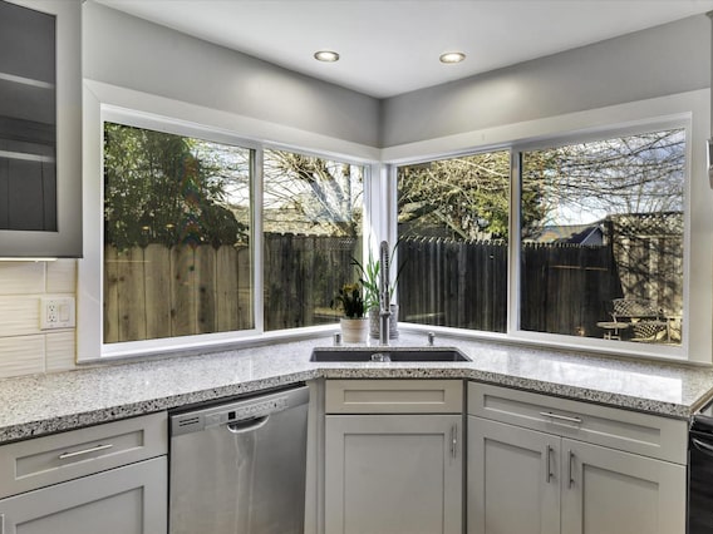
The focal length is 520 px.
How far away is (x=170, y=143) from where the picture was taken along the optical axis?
2.39 m

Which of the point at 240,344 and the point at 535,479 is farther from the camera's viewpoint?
the point at 240,344

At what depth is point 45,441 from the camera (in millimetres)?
1442

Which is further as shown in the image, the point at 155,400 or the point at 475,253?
the point at 475,253

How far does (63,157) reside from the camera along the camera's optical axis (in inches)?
68.2

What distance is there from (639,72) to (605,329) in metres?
1.16

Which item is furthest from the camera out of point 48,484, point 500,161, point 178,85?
point 500,161

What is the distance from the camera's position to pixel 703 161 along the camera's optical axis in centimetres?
209

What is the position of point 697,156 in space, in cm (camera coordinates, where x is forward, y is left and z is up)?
(211, -139, 45)

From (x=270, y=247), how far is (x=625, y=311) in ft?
5.89

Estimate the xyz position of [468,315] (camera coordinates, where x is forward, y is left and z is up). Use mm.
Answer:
(3009, -652, -280)

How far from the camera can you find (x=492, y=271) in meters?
2.91

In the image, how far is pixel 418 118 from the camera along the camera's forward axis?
10.1 feet

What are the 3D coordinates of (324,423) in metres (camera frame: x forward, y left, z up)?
(2.17, 0.13, -0.65)

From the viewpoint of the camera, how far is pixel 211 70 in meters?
2.43

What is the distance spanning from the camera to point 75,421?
1.49 meters

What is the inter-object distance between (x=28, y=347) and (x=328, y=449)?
122 centimetres

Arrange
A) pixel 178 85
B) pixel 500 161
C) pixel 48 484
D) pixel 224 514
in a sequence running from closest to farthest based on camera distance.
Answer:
1. pixel 48 484
2. pixel 224 514
3. pixel 178 85
4. pixel 500 161

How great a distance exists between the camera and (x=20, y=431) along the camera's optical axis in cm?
139

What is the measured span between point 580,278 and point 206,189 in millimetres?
1886

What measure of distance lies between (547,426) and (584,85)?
5.12 feet

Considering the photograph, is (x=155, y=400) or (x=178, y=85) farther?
(x=178, y=85)

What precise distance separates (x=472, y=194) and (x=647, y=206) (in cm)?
93
